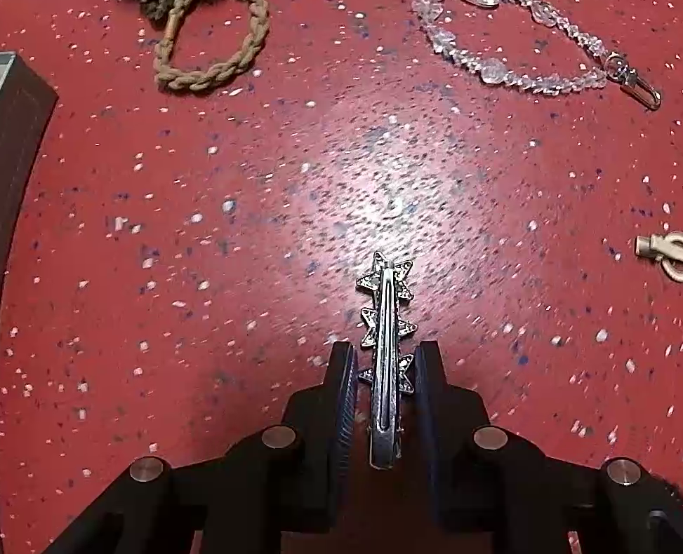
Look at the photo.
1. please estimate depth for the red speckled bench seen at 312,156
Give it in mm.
Roughly 142mm from the viewpoint.
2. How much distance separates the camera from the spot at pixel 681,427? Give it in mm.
Maybe 121mm.
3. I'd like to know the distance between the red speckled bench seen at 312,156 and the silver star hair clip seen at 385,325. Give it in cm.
Around 6.1cm.
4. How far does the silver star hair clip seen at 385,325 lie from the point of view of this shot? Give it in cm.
Depth: 12.8cm.
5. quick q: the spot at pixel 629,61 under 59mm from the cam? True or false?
False
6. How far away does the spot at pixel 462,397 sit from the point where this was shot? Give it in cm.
Maybe 9.0cm.
